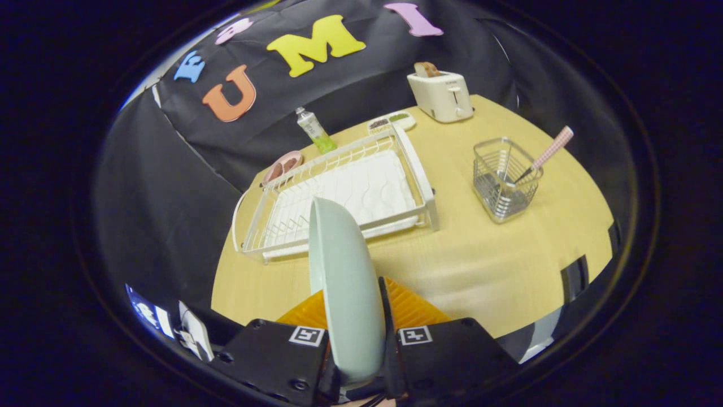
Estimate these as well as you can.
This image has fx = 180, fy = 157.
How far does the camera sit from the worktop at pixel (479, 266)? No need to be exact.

0.21 m

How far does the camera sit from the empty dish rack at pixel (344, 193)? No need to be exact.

0.42 m

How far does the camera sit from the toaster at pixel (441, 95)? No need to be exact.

0.37 m

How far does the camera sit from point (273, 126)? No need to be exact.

0.73 m

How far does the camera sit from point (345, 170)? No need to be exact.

0.48 m

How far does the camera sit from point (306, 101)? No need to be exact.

0.65 m

